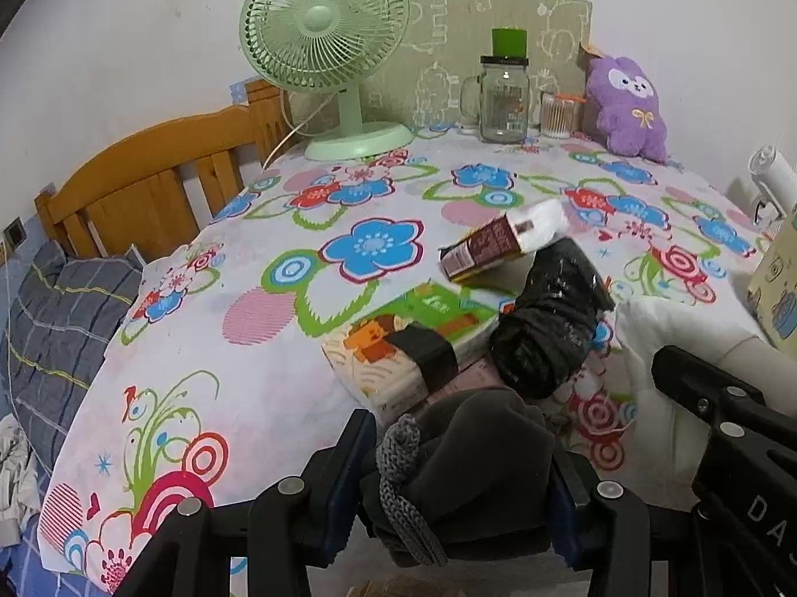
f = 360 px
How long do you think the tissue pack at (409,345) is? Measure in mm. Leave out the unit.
70
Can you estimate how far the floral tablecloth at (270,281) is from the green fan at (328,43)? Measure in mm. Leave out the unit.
305
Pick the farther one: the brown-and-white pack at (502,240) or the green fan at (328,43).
green fan
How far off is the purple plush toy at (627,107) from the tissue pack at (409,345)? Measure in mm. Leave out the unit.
559
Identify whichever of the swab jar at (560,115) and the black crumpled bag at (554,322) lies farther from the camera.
swab jar
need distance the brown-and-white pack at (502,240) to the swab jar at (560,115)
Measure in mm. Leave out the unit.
473
